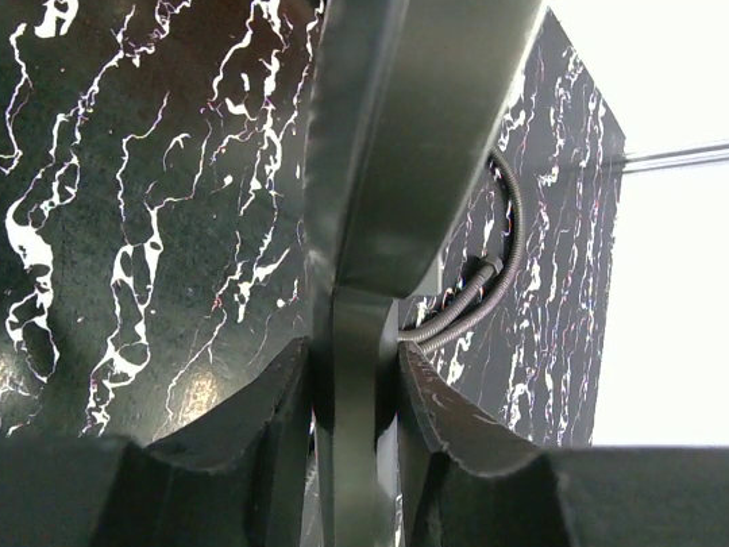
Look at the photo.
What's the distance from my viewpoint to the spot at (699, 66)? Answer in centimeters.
73.9
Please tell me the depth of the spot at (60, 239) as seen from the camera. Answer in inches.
10.4
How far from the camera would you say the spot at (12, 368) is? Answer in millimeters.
248
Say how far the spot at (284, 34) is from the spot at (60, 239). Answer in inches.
8.3
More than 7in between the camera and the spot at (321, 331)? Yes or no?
no
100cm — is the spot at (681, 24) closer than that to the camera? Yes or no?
yes
